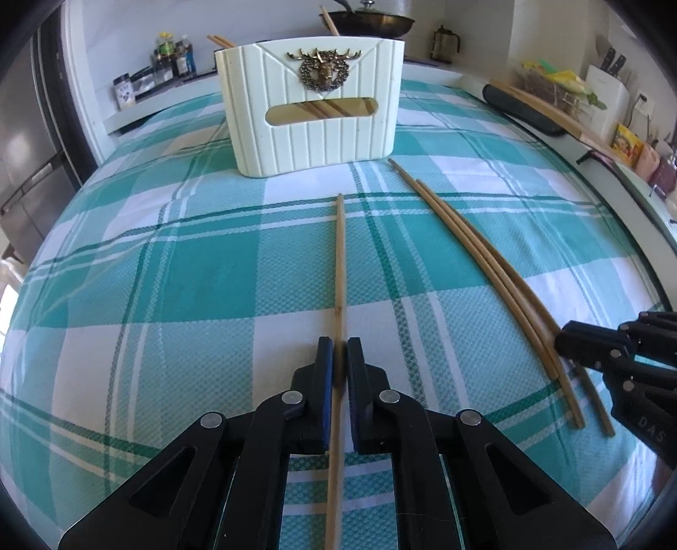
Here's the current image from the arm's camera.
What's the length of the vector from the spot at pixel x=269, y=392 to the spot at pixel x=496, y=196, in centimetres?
25.3 centimetres
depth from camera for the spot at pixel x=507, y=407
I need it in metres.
0.103 metres
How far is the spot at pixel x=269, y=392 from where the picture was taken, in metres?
0.114 metres
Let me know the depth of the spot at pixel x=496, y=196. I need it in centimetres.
21.2 centimetres
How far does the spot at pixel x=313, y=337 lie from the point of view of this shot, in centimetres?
13.2 centimetres
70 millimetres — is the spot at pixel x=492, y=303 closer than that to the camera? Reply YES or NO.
NO
